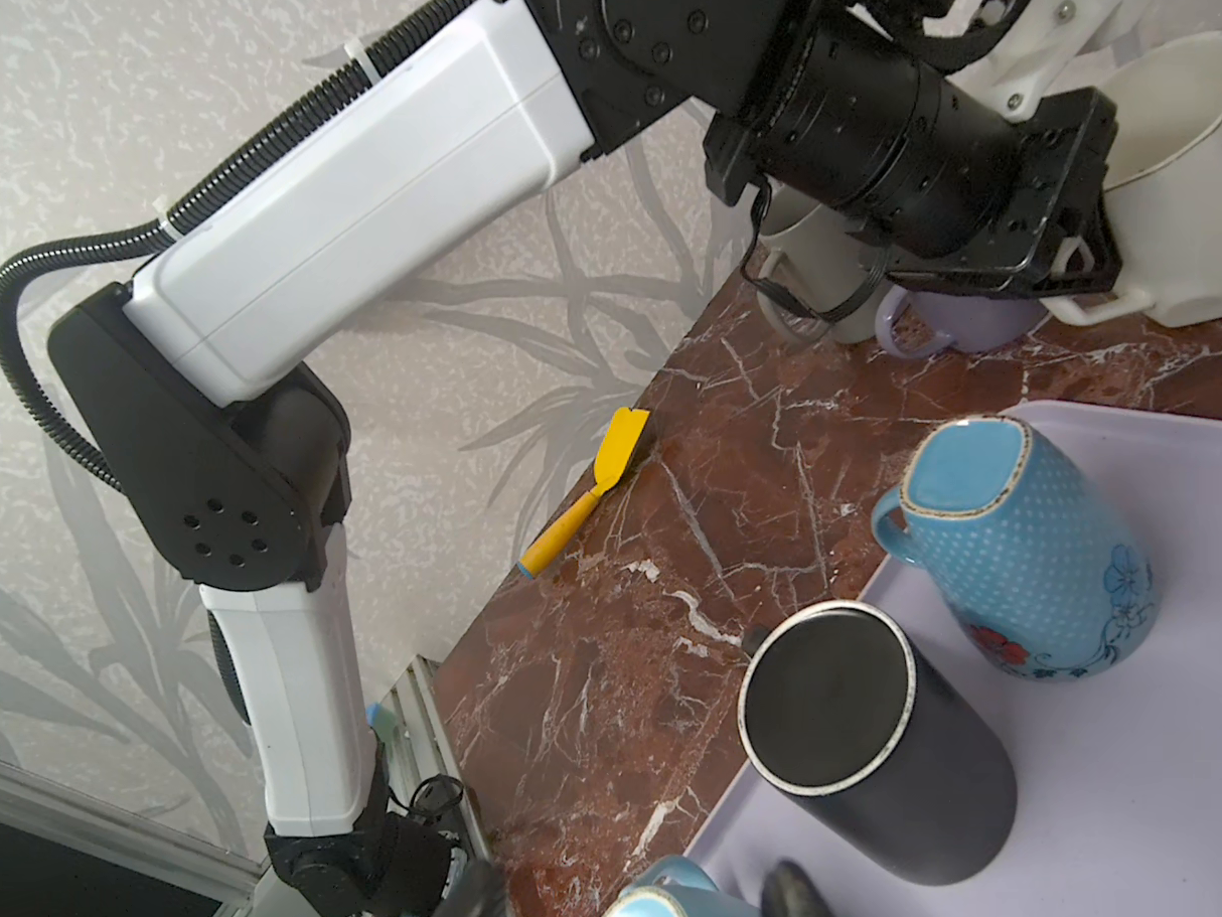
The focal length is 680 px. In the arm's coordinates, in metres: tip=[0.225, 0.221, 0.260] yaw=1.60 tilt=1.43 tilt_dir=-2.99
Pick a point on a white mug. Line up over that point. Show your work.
White mug: pixel (1187, 195)
Spot straight below the gripper: below the image
Gap right in the image ≈ 0.203 m
Gap up in the image ≈ 0.271 m
Image right, in the arm's axes = (cos(yaw), sin(yaw)) = (cos(1.60), sin(1.60)) = (-0.029, 1.000)
Image up, in the arm's axes = (-sin(yaw), cos(yaw)) = (-1.000, -0.029)
Move = gap right × image right + gap up × image up = 0.203 × (-0.029, 1.000) + 0.271 × (-1.000, -0.029) = (-0.277, 0.195) m
Target = tip + move = (0.225, 0.221) + (-0.277, 0.195) = (-0.052, 0.416) m
Distance to move = √((-0.277)² + 0.195²) = 0.339 m
Lined up to begin with (within 0.02 m)? 0.339 ≥ 0.02, so no
